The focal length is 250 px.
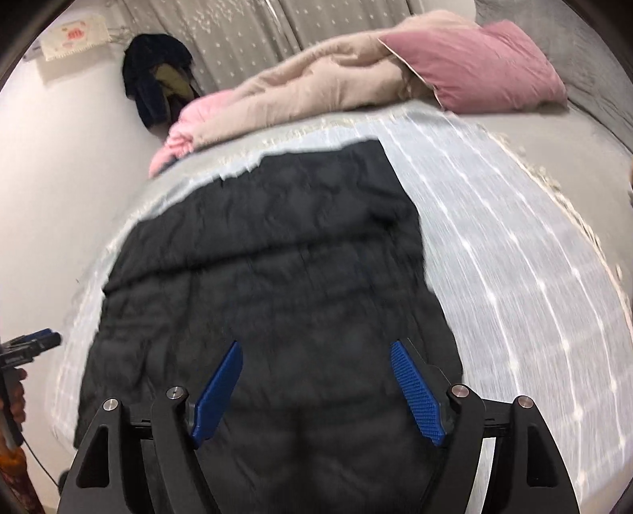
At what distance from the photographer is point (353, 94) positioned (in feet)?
1.932

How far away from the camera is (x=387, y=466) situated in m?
0.124

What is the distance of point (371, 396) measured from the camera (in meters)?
0.163

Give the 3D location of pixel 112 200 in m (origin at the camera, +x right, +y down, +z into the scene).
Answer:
(-1.393, -0.416, 1.210)

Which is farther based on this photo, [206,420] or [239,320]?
[239,320]

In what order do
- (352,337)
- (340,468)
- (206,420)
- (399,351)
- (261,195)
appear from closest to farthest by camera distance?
(206,420) → (399,351) → (340,468) → (352,337) → (261,195)

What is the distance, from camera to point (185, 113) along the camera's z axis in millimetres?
1052

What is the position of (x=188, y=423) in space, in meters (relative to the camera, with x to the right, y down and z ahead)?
(-0.040, 0.051, 0.055)

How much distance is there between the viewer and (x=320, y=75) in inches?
23.91

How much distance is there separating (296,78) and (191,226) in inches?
26.62

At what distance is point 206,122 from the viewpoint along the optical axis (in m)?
0.807

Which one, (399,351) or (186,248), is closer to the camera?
(399,351)

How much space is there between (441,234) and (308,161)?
25.7cm

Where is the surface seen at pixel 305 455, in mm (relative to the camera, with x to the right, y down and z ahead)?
(-9, 153, 144)

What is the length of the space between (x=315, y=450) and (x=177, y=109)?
2.353m

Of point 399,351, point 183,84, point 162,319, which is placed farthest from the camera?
point 183,84

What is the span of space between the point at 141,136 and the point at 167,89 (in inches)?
17.52

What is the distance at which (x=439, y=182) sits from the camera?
32.7cm

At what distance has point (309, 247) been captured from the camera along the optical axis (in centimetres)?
27.1

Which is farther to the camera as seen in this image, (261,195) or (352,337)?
(261,195)

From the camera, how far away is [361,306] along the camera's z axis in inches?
8.39

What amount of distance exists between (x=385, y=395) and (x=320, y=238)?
17.5cm

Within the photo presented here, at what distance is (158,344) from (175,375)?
0.198 ft
